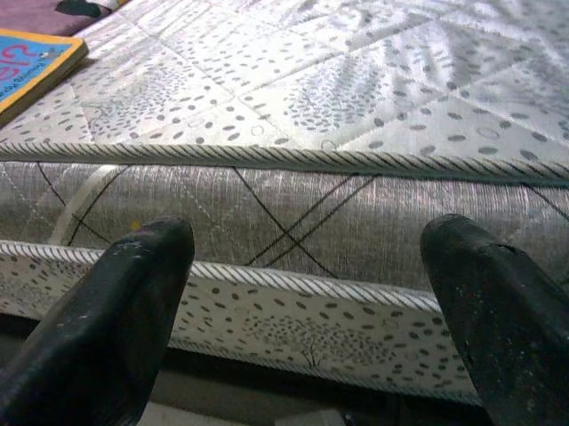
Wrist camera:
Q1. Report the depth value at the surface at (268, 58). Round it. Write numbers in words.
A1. thirty-one centimetres

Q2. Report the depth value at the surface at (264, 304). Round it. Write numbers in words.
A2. twenty-three centimetres

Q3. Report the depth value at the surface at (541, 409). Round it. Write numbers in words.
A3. six centimetres

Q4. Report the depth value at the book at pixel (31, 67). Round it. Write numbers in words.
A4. thirty-four centimetres

